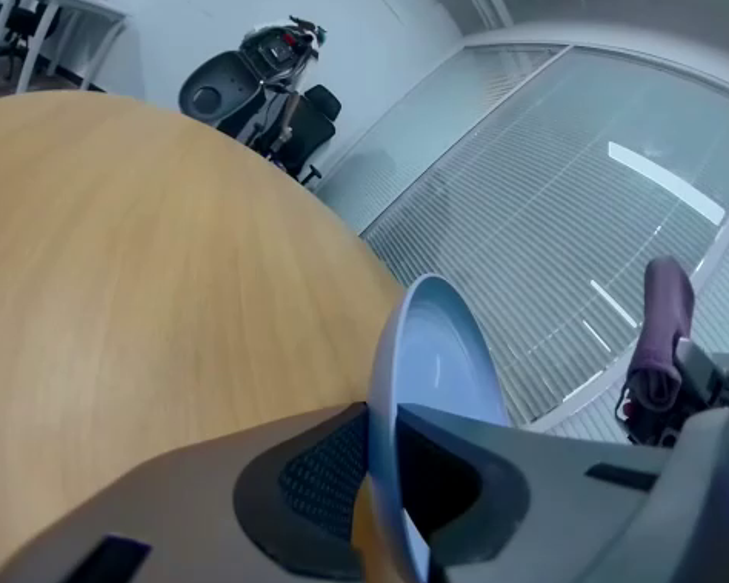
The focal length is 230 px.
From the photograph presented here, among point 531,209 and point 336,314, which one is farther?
point 531,209

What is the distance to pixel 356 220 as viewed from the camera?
4.469ft

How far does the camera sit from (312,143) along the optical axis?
185.9 cm

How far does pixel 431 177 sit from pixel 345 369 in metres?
1.084

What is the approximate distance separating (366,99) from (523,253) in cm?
201.8

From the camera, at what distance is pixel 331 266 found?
433 mm

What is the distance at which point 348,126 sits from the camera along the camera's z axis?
6.185 feet

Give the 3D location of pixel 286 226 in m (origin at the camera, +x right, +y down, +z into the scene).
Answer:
(-0.138, -0.115, 0.397)

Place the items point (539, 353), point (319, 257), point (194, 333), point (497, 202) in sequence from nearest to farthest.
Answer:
point (194, 333), point (319, 257), point (539, 353), point (497, 202)

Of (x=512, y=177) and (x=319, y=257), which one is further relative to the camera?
(x=512, y=177)

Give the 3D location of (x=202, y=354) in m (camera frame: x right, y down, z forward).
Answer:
(-0.114, 0.044, 0.143)

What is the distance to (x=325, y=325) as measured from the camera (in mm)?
289

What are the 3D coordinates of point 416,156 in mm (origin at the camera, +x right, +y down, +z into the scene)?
(291, -774, 1204)

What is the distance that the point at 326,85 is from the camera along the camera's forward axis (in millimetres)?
1614

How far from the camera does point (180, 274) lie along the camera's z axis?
0.546ft

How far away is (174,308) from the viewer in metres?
0.145

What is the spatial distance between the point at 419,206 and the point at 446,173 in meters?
0.214

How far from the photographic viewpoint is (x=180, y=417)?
10.5 cm

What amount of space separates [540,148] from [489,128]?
12.46 inches

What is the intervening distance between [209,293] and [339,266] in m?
0.297

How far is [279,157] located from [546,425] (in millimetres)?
2340

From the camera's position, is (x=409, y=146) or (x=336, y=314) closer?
(x=336, y=314)

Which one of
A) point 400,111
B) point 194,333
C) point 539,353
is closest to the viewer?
point 194,333
